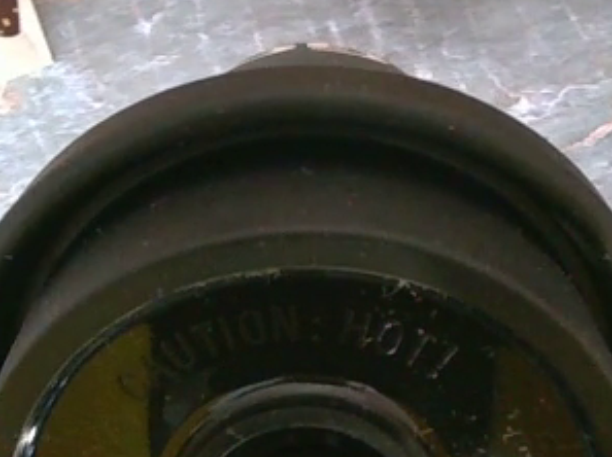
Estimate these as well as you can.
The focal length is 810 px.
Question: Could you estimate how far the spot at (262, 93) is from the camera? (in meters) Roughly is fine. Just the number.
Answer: 0.08

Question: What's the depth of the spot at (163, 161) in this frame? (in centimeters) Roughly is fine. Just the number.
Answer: 9

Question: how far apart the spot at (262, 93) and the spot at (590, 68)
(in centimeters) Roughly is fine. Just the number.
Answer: 21

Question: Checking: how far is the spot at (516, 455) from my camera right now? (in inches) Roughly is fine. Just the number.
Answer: 3

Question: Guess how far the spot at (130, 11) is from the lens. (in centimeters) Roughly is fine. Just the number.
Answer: 29

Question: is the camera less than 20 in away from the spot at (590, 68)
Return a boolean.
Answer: True

